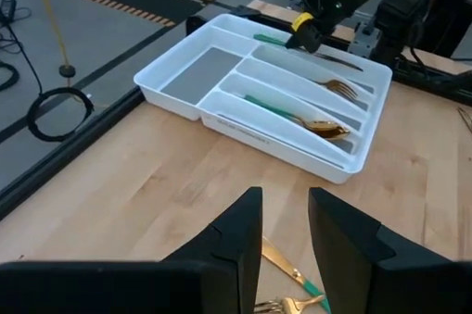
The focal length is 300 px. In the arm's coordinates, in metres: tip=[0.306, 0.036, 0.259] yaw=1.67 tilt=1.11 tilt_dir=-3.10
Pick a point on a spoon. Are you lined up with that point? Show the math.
Spoon: at (312, 126)
Where the gripper would land if lowered straight down: below the image
Offset right in the image ~ 0.098 m
Offset up in the image ~ 0.307 m
Image right, in the arm's axes = (cos(yaw), sin(yaw)) = (cos(1.67), sin(1.67)) = (-0.099, 0.995)
Image up, in the arm's axes = (-sin(yaw), cos(yaw)) = (-0.995, -0.099)
Move = offset right * image right + offset up * image up = 0.098 * (-0.099, 0.995) + 0.307 * (-0.995, -0.099) = (-0.315, 0.067) m
Goal = tip + move = (0.306, 0.036) + (-0.315, 0.067) = (-0.009, 0.103) m
Distance to move = sqrt((-0.315)**2 + 0.067**2) = 0.322 m
Lined up (within 0.02 m)? 0.322 >= 0.02, so no
